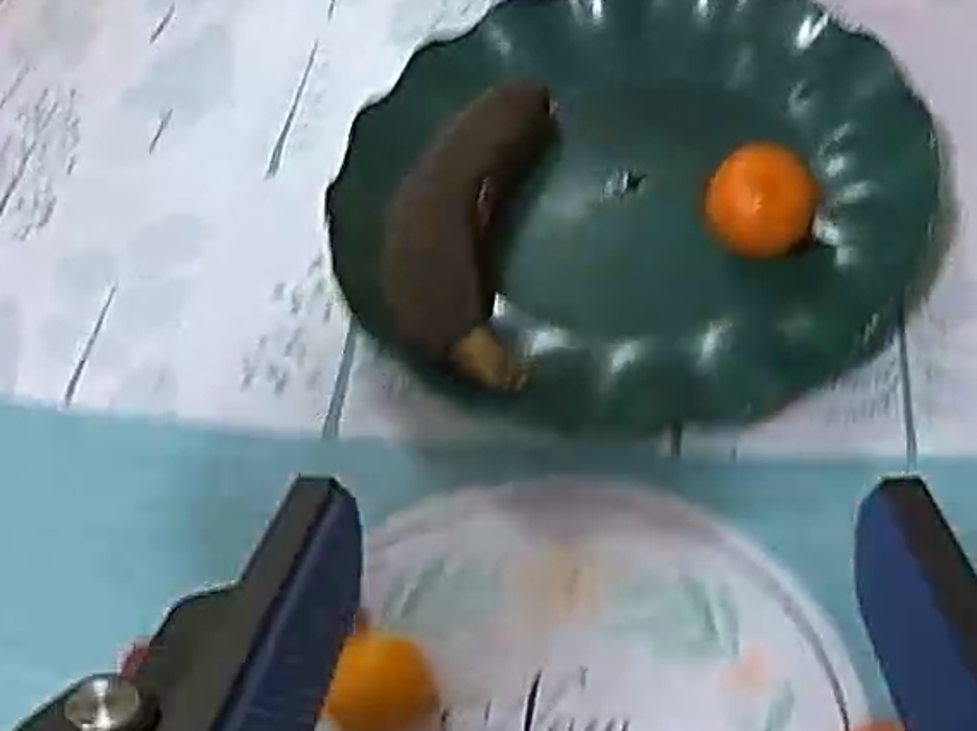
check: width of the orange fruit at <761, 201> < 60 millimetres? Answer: Yes.
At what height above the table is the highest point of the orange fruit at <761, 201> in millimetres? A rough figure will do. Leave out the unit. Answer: 39
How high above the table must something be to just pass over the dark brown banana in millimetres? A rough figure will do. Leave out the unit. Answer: 35
